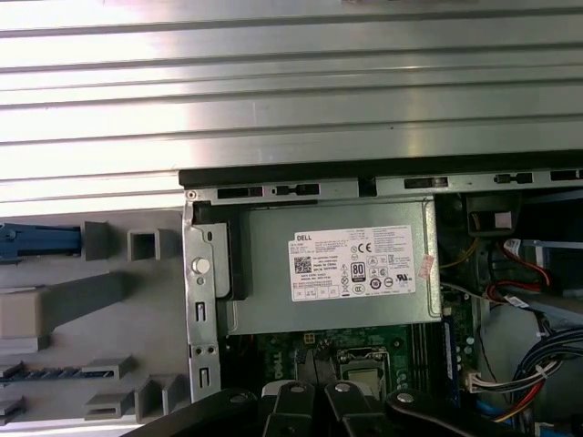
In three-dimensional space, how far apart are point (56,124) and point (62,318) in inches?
9.0
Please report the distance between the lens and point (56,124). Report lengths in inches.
14.9
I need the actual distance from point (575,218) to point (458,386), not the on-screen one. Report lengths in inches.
7.5
